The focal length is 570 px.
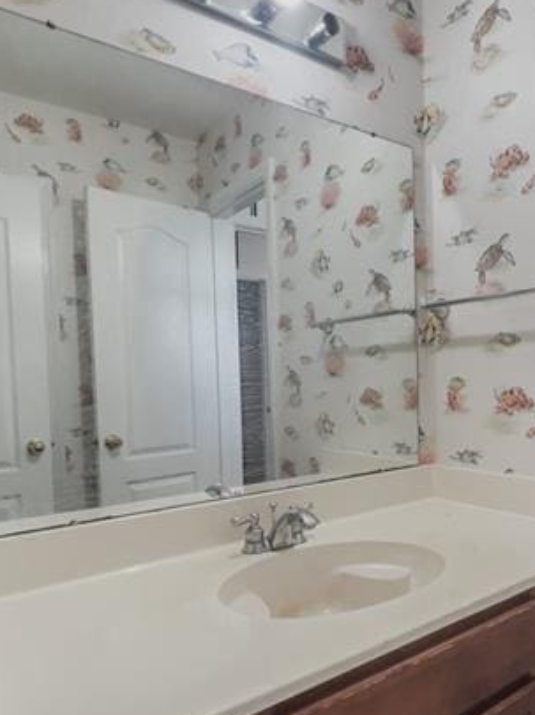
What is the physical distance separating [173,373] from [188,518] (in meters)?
0.31

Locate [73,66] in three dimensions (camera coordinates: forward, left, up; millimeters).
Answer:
(1173, 355, 541)

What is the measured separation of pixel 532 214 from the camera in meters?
1.36

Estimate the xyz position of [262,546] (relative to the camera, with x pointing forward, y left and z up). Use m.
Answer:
(1.18, 0.01, -0.40)

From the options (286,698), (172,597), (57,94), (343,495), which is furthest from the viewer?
(343,495)

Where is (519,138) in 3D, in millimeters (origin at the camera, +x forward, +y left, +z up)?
(1391, -630, 535)

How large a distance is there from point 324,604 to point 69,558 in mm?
530

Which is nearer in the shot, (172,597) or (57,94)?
(172,597)

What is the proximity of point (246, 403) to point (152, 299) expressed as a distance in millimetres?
311

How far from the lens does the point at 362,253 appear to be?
5.17 feet

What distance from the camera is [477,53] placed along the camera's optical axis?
150 cm

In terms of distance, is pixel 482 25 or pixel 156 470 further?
pixel 482 25

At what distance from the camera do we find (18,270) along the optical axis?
3.63ft

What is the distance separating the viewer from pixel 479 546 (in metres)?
1.15

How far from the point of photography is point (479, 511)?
1421 mm

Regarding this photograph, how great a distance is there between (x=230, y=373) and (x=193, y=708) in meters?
0.78

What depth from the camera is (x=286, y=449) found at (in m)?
1.39

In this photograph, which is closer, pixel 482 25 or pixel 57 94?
pixel 57 94

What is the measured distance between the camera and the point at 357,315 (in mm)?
1554

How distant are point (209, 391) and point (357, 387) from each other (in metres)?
0.44

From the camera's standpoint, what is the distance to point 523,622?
0.95 meters

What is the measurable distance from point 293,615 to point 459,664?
0.40m

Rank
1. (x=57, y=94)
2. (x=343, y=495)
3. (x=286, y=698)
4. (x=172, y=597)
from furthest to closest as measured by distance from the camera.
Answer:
(x=343, y=495)
(x=57, y=94)
(x=172, y=597)
(x=286, y=698)
